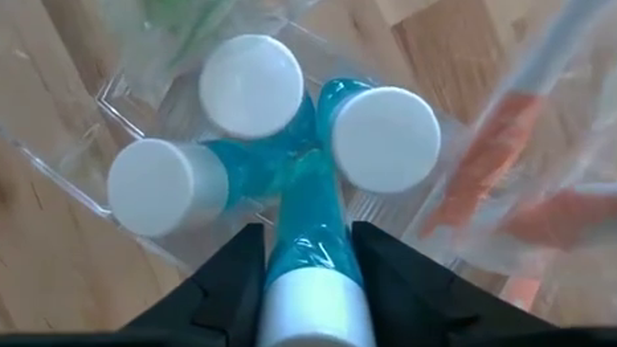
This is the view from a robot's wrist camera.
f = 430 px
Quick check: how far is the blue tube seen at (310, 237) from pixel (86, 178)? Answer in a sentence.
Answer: As the crow flies, the blue tube seen at (310, 237) to pixel (86, 178) is 14.5 cm.
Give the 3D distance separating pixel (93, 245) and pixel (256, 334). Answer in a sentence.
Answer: A string stretched from pixel (93, 245) to pixel (256, 334) would measure 15.2 cm.
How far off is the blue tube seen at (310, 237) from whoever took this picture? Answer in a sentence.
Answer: The distance between the camera and the blue tube seen at (310, 237) comes out to 9.1 cm.
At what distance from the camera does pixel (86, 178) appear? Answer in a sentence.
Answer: The z-distance from the camera to pixel (86, 178) is 19.1 cm.
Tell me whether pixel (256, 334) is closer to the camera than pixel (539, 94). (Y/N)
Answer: Y.
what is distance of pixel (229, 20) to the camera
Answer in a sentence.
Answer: Measured from the camera, pixel (229, 20) is 18.1 cm away.
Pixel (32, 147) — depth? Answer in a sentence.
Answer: Relative to the camera, pixel (32, 147) sits at a depth of 19.1 cm.
